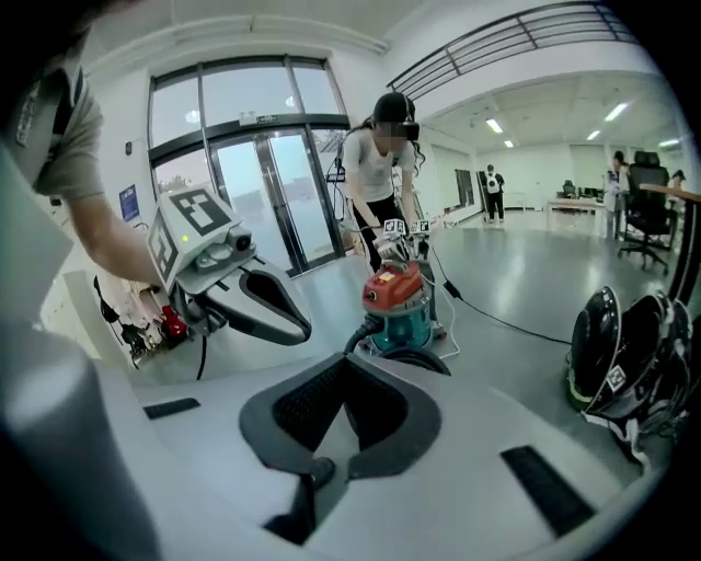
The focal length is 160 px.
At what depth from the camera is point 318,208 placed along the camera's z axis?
9.172ft

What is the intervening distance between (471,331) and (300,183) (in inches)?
116.78

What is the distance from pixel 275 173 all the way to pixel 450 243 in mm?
2975

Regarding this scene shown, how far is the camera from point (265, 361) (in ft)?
3.349

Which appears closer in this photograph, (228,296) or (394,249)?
(228,296)

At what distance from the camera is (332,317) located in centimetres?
135.1

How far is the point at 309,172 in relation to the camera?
2595mm

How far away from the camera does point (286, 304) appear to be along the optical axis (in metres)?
0.172

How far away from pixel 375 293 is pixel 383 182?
2.450 feet

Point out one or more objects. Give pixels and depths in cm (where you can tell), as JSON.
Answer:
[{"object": "glass door", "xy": [257, 198]}, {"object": "vacuum", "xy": [397, 301], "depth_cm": 63.5}]

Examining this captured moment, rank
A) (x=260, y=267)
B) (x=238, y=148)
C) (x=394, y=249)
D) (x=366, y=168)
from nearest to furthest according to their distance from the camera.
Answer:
(x=260, y=267)
(x=394, y=249)
(x=366, y=168)
(x=238, y=148)

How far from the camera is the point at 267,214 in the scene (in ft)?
7.911

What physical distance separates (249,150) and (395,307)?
306.4 centimetres

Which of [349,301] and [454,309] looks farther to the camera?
[349,301]

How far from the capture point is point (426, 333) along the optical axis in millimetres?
713

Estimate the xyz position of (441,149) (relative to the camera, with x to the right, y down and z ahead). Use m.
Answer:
(2.914, -3.793, 3.902)

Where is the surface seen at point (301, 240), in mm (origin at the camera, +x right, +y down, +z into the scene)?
(-749, -578, 2731)

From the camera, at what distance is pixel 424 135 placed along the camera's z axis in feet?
10.694
